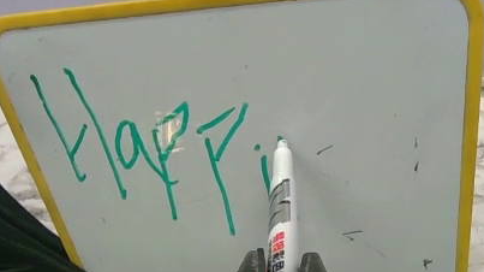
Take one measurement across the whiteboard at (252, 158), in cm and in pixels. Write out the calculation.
Physical span ≈ 20.9 cm
Edges: (25, 158), (474, 158)
Span in pixels = 474 − 25 = 449 px
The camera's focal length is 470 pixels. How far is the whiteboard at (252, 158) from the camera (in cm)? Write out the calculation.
Depth = focal length × physical span / span in pixels = 470 × 20.9 / 449 = 21.9 cm
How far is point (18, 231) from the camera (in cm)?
24.3
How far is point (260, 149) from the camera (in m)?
0.21
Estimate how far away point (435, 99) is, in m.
0.18
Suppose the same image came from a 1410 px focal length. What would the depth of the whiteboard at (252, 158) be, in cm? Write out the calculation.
Depth = focal length × physical span / span in pixels = 1410 × 20.9 / 449 = 65.6 cm
